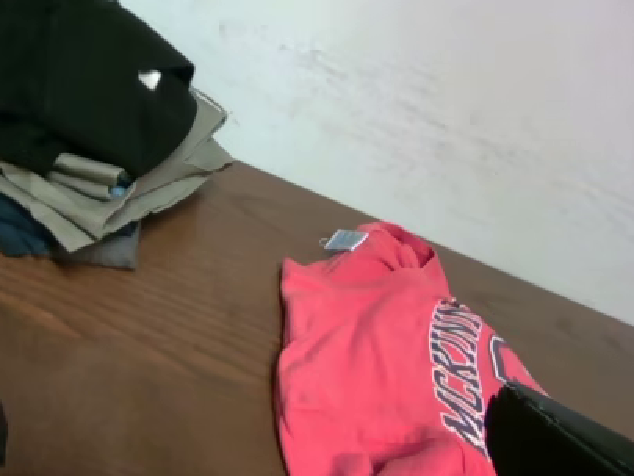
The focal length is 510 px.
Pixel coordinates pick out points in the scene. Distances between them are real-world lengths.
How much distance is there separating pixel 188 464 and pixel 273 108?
16.38 inches

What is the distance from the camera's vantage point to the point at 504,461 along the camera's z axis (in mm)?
94

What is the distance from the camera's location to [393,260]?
520mm

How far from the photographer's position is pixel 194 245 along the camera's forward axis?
42.9 centimetres

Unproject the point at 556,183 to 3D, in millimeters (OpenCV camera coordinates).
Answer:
(291, -67, 669)

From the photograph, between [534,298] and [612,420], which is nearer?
[612,420]

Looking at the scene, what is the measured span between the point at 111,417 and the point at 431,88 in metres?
0.483

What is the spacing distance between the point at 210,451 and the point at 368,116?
1.409 feet

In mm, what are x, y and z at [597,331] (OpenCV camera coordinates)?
(367, 123, 727)

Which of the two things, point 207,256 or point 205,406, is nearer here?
point 205,406

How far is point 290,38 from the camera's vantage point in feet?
1.784

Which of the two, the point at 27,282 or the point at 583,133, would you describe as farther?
the point at 583,133

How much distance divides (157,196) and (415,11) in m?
0.345

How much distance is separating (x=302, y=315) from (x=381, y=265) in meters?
0.130

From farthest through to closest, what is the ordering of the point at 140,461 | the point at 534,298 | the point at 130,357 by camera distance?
the point at 534,298 → the point at 130,357 → the point at 140,461

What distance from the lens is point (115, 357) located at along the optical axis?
29.4cm

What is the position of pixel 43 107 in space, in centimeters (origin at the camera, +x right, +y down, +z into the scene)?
(-17.1, -8.2, 29.6)

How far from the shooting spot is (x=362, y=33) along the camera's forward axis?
0.550 meters

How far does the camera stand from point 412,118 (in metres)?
0.605

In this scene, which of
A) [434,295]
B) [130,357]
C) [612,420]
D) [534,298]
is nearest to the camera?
[130,357]

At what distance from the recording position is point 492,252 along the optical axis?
0.718 m

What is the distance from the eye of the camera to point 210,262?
419 millimetres

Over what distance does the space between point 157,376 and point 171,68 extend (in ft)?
0.815
